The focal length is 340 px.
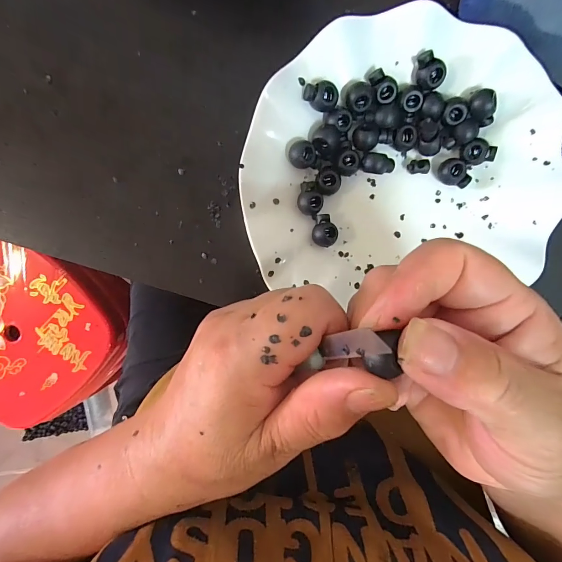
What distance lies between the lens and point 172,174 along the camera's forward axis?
0.22 metres

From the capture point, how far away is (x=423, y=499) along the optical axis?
0.19 meters

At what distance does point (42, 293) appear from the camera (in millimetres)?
498

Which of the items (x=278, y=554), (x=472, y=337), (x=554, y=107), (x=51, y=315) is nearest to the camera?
(x=472, y=337)

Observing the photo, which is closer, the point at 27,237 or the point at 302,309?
the point at 302,309

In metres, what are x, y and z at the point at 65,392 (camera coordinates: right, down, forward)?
(-0.341, 0.177, 0.529)

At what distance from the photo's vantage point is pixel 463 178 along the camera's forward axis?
206mm

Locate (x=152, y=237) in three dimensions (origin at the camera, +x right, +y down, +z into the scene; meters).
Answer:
(-0.085, -0.028, 0.221)

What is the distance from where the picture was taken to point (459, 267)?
0.11m

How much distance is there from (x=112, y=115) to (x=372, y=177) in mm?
170

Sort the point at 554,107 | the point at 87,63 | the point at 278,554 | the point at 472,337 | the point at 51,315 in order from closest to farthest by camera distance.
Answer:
the point at 472,337 < the point at 278,554 < the point at 554,107 < the point at 87,63 < the point at 51,315

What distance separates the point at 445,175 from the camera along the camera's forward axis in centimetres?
20.7

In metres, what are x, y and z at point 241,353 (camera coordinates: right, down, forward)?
(-0.014, 0.026, 0.121)

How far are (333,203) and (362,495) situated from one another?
0.18 metres

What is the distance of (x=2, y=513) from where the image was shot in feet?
0.65

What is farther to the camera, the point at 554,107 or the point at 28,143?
the point at 28,143

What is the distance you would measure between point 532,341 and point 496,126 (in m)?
0.15

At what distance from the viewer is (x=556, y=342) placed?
11.8cm

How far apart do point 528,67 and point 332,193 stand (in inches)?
4.92

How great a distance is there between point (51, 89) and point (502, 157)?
0.28m

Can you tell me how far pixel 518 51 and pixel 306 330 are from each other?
20.0cm

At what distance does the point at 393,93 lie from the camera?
194 millimetres
